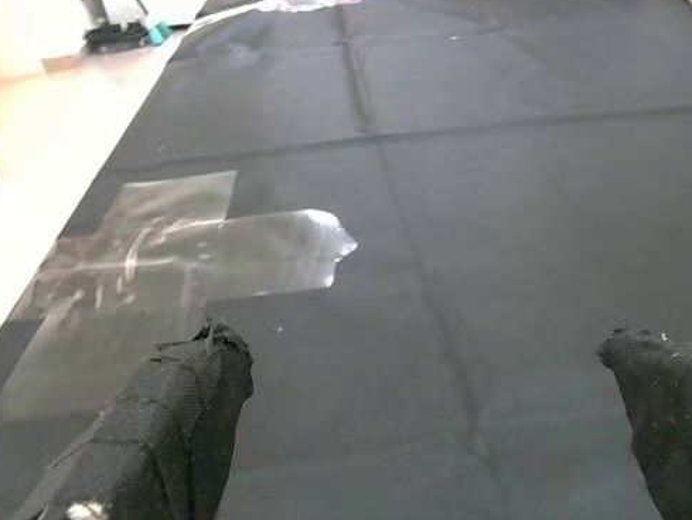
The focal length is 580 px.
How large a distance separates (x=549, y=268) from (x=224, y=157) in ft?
0.69

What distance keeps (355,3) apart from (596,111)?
1.091ft

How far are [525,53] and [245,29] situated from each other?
0.897 feet

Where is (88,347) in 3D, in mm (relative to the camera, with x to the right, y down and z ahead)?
(-102, 35, 231)

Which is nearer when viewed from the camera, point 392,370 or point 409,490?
point 409,490

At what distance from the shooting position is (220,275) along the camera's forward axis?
269mm

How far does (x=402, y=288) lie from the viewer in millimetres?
249

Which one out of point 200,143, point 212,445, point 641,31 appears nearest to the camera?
point 212,445

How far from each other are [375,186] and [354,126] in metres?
0.07

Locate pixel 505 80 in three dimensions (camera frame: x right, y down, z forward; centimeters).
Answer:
(11.6, -13.0, 40.9)

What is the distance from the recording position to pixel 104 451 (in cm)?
6.5

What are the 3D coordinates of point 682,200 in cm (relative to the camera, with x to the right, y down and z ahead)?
(17.0, -3.0, 27.5)

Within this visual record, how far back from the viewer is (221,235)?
0.29 meters

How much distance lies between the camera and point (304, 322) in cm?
23.9

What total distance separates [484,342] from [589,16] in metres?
0.41

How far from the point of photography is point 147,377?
0.259 feet

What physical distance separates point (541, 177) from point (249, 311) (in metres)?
0.17

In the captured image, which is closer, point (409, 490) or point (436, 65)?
point (409, 490)

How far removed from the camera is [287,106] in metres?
0.41

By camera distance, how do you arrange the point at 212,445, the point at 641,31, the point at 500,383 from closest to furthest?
the point at 212,445 < the point at 500,383 < the point at 641,31

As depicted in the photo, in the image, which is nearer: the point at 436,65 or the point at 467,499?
the point at 467,499

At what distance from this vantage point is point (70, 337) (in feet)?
0.78

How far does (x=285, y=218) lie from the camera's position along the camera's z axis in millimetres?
301
